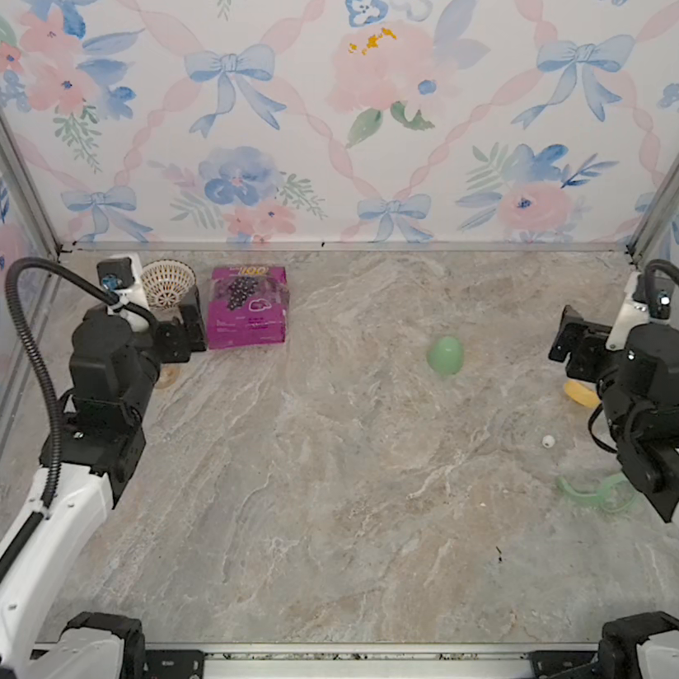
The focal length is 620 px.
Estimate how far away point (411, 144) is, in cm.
109.7
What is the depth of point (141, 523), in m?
0.889
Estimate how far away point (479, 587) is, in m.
0.834
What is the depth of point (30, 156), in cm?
110.8
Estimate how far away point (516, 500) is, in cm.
91.2
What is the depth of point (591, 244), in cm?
127.7
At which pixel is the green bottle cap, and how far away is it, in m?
(446, 354), 1.044 m
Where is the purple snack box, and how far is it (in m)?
(248, 305), 1.057 m
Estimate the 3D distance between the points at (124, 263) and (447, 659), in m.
0.638
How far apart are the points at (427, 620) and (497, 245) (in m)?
0.747
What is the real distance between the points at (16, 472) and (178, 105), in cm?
64.3
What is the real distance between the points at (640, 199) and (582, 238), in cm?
13.1
